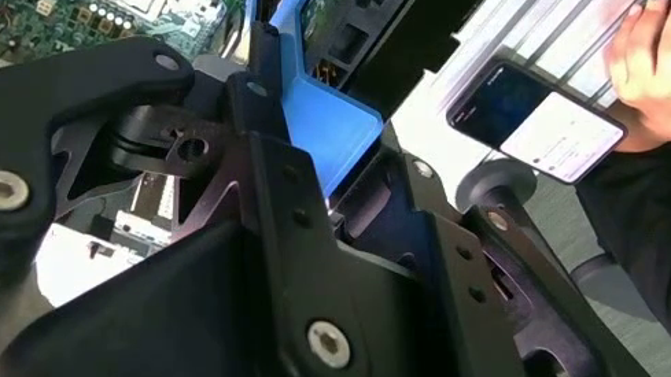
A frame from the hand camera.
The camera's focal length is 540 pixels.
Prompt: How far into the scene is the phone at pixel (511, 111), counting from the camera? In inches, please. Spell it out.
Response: nineteen inches

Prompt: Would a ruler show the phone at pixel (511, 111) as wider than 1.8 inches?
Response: yes

